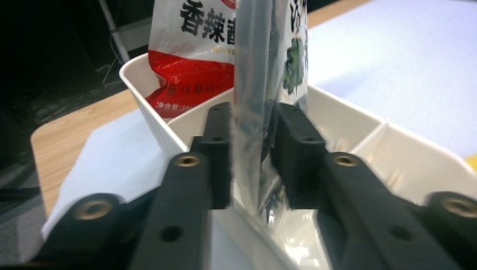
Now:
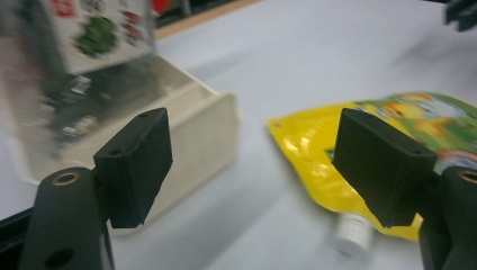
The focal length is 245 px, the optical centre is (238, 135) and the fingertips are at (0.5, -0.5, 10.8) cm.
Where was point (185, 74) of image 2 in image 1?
[336, 101]
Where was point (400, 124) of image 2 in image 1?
out of view
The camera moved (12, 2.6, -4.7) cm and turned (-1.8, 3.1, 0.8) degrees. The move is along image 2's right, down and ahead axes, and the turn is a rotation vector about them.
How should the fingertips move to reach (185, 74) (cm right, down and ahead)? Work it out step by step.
Match in image 1: (336, 101)
Lens distortion: small
With the camera's turn undone = (336, 101) rotated by (1.8, -3.1, -0.8) degrees = (321, 93)
Disparity in x = 321 − 185 = 136 px
Pixels from centre = 321 − 238 = 83 px
Depth = (focal length × move right − pixels from centre × move ahead) / disparity = (245 × 12 − 83 × (-4.7)) / 136 = (2940 − (-390.1)) / 136 = 3330.1 / 136 = 24.5 cm
Right of the camera = (x − centre x) × depth / focal length = (185 − 238) × 24.5 / 245 = -5.3 cm
Down from the camera = (y − centre y) × depth / focal length = (74 − 135) × 24.5 / 245 = -6.1 cm
Offset = (right, down, depth) − fingertips = (-5.3, -6.1, 24.5) − (0.5, -0.5, 10.8) = (-5.8, -5.6, 13.7) cm
Between the fingers? no
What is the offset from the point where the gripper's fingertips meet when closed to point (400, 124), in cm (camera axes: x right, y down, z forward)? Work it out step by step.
Match in image 1: out of view, so can't triangulate
Estimated depth ≈ 23.2 cm
Right of the camera ≈ 15.5 cm
Down from the camera ≈ -1.0 cm
Offset = (right, down, depth) − fingertips = (15.5, -1.0, 23.2) − (0.5, -0.5, 10.8) = (15.0, -0.5, 12.4) cm
Between the fingers? no
